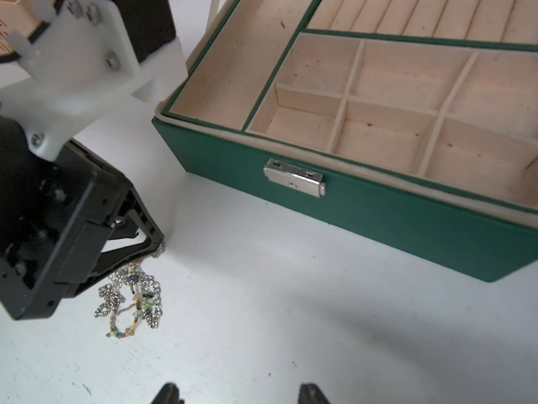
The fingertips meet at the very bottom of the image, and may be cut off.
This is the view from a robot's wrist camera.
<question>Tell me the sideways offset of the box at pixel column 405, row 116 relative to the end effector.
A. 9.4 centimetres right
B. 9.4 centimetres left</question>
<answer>A</answer>
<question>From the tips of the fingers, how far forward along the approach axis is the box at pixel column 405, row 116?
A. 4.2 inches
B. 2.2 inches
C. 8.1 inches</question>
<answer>A</answer>
